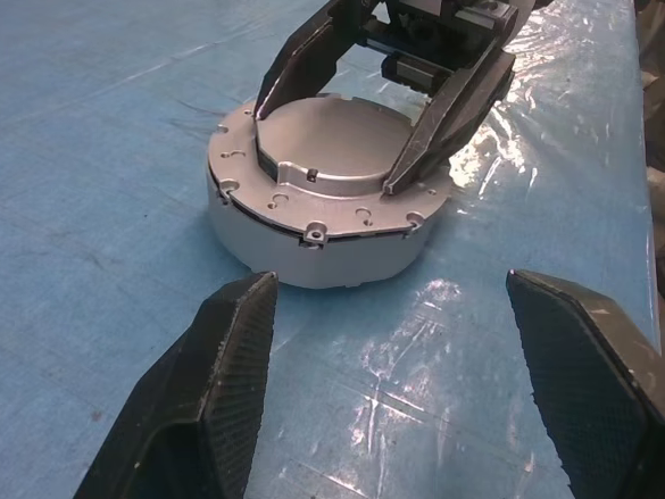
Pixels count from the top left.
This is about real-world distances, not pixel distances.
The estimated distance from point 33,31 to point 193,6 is 5 inches.
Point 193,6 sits 15 inches from the camera.
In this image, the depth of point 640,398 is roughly 2 inches.
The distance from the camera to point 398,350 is 6 inches.
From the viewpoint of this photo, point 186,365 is 3 inches away.
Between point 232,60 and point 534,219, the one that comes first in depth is point 534,219.
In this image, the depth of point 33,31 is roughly 13 inches.
